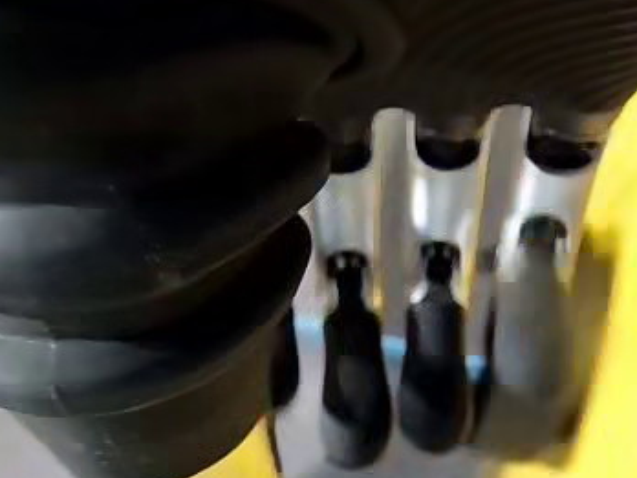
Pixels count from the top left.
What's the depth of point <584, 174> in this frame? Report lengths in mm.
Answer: The camera is separated from point <584, 174> by 119 millimeters.
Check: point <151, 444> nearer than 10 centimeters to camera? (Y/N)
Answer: Y
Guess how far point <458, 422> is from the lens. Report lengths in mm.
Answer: Along the camera's viewing axis, point <458, 422> is 137 millimeters out.
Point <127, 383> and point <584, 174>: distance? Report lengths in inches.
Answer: From point <127, 383> to point <584, 174> it is 4.0 inches.
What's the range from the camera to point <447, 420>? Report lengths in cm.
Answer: Point <447, 420> lies at roughly 13.6 centimeters from the camera.
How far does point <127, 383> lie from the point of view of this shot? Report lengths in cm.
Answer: Measured from the camera, point <127, 383> is 6.7 centimeters away.
